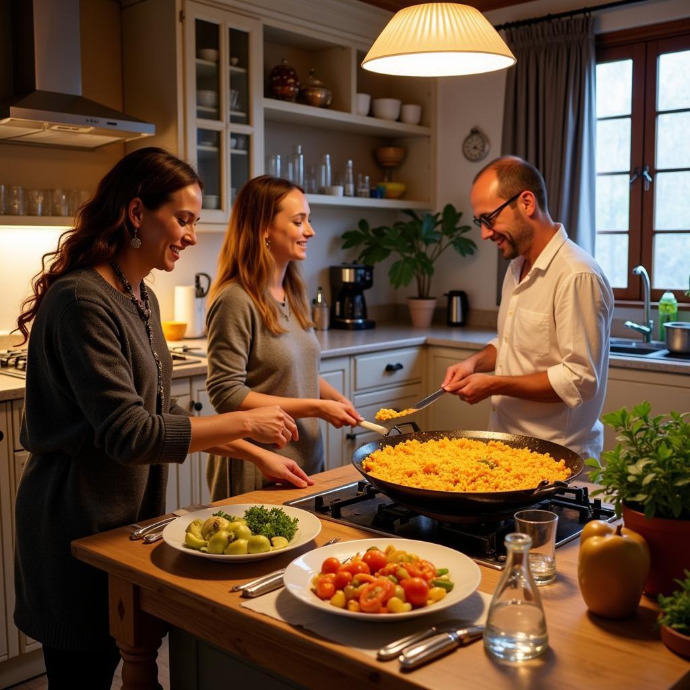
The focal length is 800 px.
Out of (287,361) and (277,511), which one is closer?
(277,511)

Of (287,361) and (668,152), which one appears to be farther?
(668,152)

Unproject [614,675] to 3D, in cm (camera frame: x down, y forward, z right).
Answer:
(44, 108, 36)

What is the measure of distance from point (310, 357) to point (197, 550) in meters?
1.12

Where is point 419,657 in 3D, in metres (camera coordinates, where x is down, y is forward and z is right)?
(0.43, 1.11, 0.10)

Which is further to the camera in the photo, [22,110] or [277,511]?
[22,110]

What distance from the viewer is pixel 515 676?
1.08m

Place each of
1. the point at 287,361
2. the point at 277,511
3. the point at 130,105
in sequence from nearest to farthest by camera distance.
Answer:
the point at 277,511
the point at 287,361
the point at 130,105

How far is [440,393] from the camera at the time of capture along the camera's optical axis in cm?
245

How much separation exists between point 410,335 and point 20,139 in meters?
2.18

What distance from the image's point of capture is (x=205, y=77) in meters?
3.74

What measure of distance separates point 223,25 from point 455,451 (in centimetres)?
269

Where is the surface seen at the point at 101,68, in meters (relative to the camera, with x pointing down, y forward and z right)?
(-1.31, 3.80, -1.15)

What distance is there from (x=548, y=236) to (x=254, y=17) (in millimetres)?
2085

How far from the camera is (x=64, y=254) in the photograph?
1.70 meters

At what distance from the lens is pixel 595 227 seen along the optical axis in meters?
4.34

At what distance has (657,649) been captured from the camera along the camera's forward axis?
1160mm

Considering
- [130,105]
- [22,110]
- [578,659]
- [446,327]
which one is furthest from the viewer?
[446,327]

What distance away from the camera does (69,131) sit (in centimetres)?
326

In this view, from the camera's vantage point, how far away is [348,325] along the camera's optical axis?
4582 millimetres

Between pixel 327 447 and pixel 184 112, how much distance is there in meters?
1.69

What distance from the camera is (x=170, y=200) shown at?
5.77 feet

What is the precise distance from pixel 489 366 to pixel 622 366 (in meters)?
1.02
